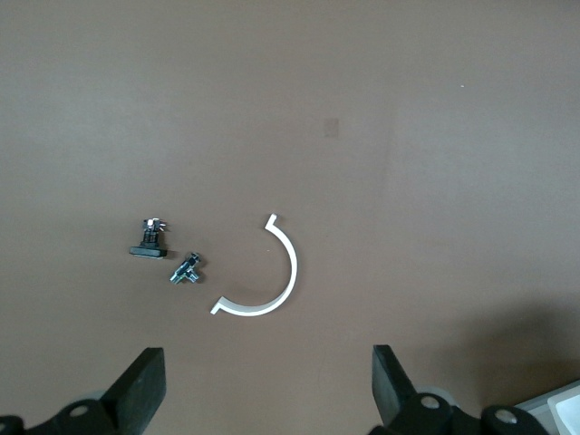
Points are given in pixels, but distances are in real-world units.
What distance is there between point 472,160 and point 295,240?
0.310 metres

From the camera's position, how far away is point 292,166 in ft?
1.853

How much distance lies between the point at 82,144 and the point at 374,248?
508mm

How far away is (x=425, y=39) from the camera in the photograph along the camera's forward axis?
0.537 m

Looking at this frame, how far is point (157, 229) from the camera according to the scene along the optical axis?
57.0 cm

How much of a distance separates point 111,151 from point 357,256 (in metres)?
0.439

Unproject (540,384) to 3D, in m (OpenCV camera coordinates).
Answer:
(0.425, 0.280, 0.598)

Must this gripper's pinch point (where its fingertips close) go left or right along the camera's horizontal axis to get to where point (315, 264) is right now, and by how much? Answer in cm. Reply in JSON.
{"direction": "right", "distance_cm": 4.8}

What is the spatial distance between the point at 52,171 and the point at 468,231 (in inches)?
27.26

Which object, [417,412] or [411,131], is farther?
[411,131]

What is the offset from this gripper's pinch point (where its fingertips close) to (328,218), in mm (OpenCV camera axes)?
(68, -66, 409)

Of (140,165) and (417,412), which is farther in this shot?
(140,165)

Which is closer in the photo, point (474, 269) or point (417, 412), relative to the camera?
point (417, 412)

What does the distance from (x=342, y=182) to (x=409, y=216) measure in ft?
0.401

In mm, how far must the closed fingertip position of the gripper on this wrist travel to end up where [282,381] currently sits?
495

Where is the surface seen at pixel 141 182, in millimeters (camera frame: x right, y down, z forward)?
(-248, -64, 574)

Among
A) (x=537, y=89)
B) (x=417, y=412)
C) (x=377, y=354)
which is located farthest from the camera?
(x=537, y=89)

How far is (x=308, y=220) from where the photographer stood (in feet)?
1.886

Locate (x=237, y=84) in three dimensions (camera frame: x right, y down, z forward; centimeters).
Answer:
(-8.7, -21.6, 55.2)

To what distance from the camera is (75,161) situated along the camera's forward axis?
0.572m

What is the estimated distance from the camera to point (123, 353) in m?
0.608

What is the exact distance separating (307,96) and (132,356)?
530 millimetres

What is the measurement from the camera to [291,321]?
595 mm

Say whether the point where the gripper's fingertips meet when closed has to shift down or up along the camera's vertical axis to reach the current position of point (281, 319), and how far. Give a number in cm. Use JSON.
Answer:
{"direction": "down", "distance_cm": 10.4}

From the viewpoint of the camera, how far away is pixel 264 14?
1.767 feet

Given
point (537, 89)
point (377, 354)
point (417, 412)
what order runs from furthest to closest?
point (537, 89)
point (377, 354)
point (417, 412)

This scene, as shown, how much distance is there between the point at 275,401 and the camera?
2.012 ft
